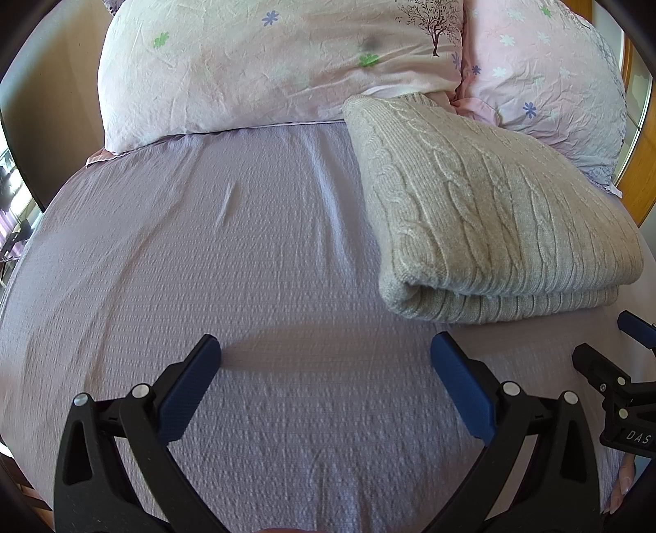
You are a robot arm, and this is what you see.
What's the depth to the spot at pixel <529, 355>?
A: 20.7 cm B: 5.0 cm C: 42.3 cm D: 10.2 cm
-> D: 10.2 cm
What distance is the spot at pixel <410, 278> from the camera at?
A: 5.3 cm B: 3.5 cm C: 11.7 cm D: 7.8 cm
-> D: 7.8 cm
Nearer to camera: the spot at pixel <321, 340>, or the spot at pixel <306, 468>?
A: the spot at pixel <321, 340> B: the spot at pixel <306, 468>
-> B: the spot at pixel <306, 468>
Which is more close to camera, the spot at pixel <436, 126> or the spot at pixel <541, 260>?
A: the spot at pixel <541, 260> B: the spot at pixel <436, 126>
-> A: the spot at pixel <541, 260>
